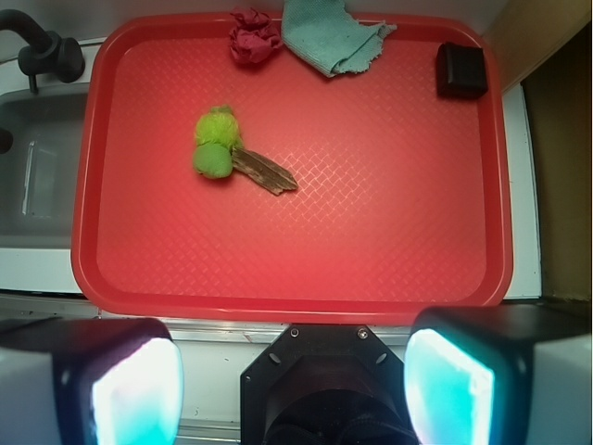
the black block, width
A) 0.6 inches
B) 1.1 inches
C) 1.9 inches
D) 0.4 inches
C)
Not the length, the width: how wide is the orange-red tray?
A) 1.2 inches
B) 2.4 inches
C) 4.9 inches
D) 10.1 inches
D)
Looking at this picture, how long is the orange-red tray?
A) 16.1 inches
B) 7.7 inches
A)
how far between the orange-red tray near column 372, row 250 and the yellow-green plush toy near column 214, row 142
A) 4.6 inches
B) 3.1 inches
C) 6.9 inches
C)
